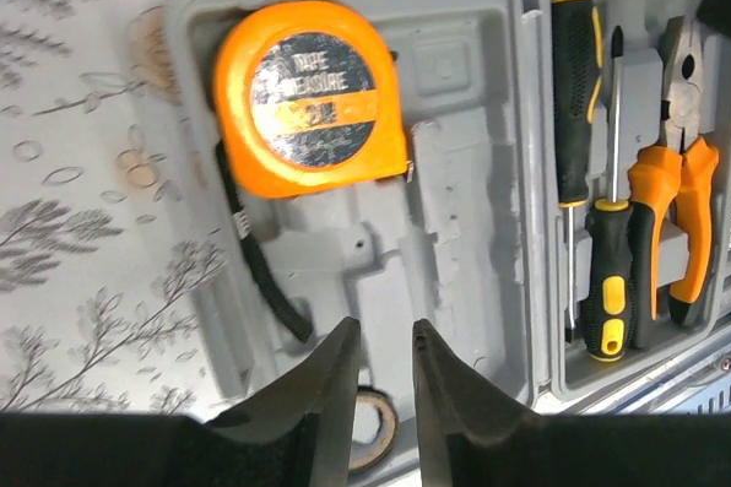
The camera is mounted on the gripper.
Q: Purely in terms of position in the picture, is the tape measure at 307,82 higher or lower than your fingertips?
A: Higher
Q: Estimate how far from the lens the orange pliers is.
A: About 22.1cm
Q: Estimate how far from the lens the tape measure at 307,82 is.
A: About 14.5cm
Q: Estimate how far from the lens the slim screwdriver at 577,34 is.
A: About 17.8cm
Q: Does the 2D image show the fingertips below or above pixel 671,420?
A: Above
